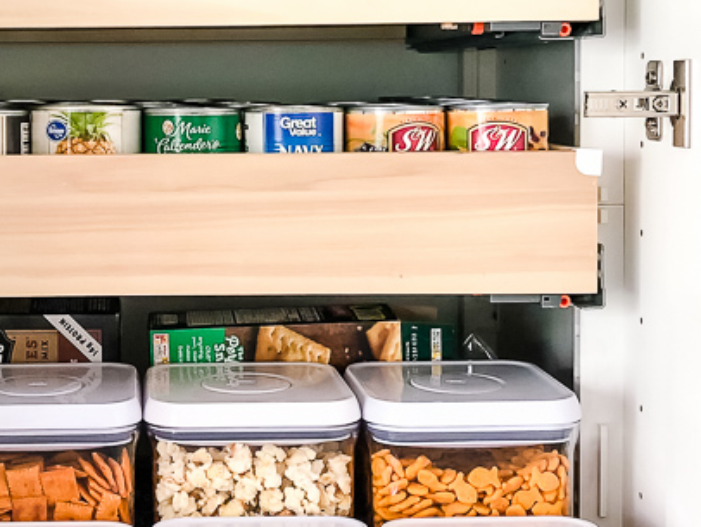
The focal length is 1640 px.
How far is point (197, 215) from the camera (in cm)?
109.3
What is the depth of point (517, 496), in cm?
111.5
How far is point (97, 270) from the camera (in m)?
1.09
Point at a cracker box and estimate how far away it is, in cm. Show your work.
Location: (299, 336)
Opposite edges: (147, 336), (453, 336)
Size in pixels = 453 - 147 = 306 px
Physical size ≈ 23.2 cm
Distance from the camera = focal length · physical size / size in pixels = 1640 · 23.2 / 306 = 124.3 cm
